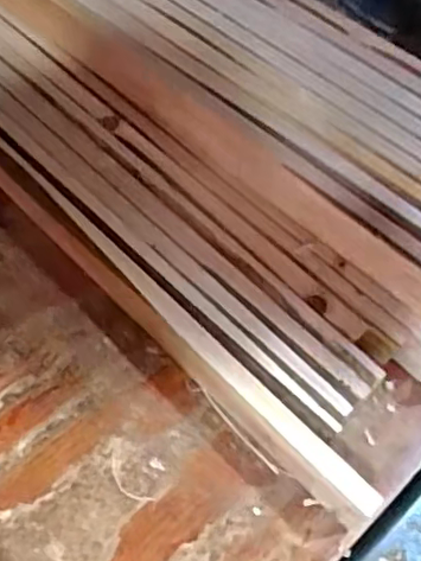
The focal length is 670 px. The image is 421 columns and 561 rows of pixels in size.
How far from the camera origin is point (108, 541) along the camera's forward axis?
397 mm

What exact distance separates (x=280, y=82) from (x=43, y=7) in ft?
0.641

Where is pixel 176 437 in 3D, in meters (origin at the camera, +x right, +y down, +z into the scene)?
(-0.023, 0.100, 0.432)

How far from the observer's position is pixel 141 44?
487 millimetres

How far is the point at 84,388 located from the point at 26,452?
55mm

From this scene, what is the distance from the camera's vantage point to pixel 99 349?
0.453 meters

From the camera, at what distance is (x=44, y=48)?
0.524 metres

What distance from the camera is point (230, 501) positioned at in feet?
1.364

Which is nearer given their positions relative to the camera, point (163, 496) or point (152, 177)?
point (163, 496)

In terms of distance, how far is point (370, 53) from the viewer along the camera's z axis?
507 mm

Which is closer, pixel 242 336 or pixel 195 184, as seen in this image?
pixel 242 336

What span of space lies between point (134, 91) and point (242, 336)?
0.681 feet

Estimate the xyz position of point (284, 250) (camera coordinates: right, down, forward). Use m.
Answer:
(0.047, -0.020, 0.460)

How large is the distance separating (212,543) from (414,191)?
250mm

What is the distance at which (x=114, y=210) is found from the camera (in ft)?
1.524

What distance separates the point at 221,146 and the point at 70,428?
21.8 centimetres

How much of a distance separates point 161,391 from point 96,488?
0.245 feet

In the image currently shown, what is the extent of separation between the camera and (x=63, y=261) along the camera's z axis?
475mm

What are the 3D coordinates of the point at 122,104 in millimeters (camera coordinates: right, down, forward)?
(-67, -133, 505)

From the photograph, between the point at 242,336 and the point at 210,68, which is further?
the point at 210,68

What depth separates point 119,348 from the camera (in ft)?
1.494
